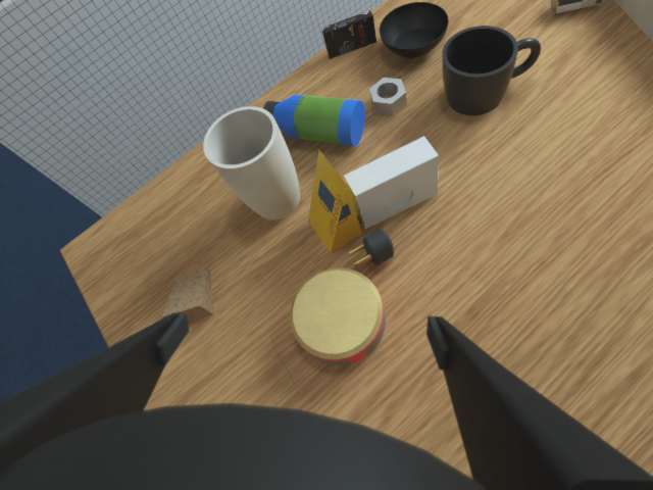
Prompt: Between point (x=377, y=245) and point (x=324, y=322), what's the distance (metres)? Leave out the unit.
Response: 0.085

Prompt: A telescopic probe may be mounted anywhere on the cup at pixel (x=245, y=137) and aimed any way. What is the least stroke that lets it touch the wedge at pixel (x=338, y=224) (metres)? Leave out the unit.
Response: 0.021

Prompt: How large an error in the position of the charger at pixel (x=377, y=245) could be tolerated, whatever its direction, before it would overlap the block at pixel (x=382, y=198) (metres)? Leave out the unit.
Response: 0.023

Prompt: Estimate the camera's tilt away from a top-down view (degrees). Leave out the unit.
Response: 29

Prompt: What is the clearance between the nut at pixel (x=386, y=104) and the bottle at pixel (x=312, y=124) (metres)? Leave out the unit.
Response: 0.015

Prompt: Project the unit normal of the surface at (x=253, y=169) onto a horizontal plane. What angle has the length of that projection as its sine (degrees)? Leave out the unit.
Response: 90

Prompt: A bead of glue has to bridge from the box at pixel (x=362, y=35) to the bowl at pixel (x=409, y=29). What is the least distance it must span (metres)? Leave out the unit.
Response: 0.010

